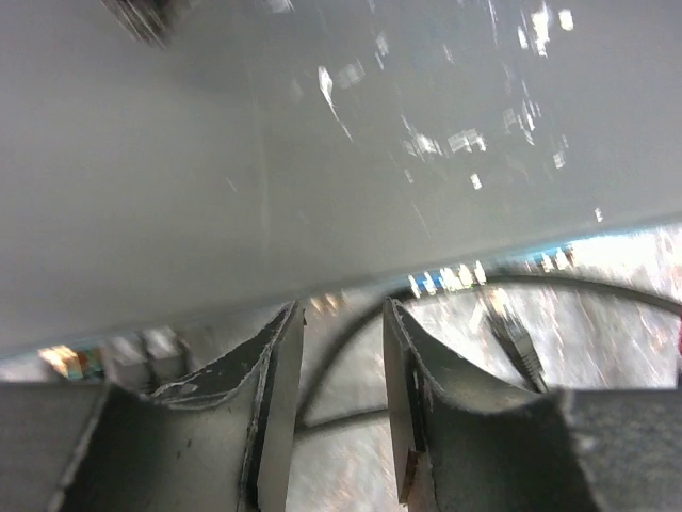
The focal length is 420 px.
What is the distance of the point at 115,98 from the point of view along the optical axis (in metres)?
0.152

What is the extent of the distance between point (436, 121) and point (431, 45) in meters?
0.028

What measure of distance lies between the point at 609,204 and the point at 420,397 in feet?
0.387

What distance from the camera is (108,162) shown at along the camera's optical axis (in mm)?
152

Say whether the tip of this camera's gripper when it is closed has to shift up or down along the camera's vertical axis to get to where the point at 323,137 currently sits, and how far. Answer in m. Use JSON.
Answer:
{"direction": "up", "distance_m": 0.062}

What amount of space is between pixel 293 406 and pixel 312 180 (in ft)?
0.254

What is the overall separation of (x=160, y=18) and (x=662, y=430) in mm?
158

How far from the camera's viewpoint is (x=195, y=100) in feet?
0.498

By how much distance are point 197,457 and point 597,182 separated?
0.155m

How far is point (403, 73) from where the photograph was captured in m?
0.151

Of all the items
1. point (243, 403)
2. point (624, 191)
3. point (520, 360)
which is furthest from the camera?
point (520, 360)

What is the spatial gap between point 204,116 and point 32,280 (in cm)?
8.7

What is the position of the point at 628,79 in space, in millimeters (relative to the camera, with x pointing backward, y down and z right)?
(-150, -65, 102)

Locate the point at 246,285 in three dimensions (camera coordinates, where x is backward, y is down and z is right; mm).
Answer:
(-151, 10, -36)

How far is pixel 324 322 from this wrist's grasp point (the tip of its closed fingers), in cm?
4.6

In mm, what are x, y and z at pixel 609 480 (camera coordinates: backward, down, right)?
(-30, 16, 19)

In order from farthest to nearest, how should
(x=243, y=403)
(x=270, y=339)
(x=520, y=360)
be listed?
1. (x=520, y=360)
2. (x=270, y=339)
3. (x=243, y=403)

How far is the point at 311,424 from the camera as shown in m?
0.193

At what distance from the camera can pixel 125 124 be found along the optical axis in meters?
0.152

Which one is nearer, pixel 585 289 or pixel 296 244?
pixel 296 244

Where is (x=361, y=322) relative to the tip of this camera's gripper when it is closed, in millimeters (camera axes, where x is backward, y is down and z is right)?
(-43, 11, 8)

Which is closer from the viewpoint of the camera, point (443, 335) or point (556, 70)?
point (556, 70)

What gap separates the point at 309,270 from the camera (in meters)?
0.151

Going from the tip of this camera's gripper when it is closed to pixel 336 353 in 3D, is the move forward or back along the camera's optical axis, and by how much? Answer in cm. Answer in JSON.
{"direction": "forward", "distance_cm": 4.3}

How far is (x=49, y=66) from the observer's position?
0.152m

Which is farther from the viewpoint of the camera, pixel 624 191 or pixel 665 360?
pixel 665 360

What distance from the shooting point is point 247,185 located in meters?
0.152
